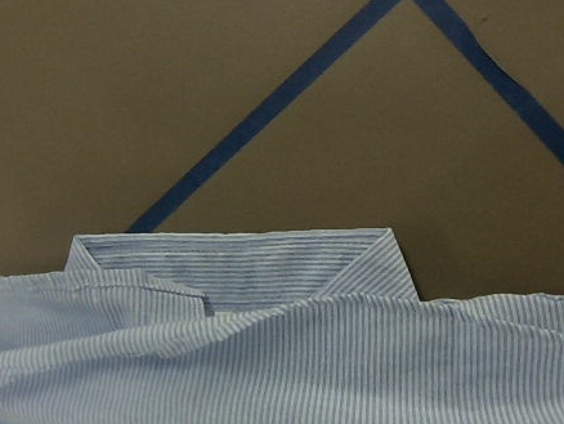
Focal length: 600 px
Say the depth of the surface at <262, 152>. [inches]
11.3 in.

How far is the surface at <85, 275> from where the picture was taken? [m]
0.301 m.

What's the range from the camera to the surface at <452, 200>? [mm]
258 mm.

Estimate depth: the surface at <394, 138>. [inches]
10.5 in.

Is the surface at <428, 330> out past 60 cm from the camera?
No.

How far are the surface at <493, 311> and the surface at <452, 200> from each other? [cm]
5.1 cm.

